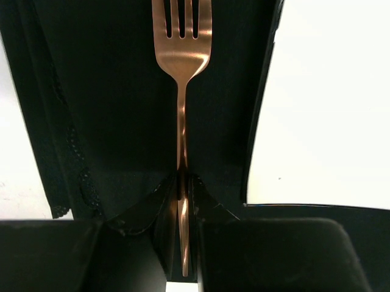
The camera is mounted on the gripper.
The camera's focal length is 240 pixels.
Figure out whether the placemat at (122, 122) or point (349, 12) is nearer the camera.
point (349, 12)
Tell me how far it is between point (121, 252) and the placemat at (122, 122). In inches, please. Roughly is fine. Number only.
4
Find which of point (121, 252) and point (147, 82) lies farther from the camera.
point (147, 82)
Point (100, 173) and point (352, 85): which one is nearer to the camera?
point (352, 85)
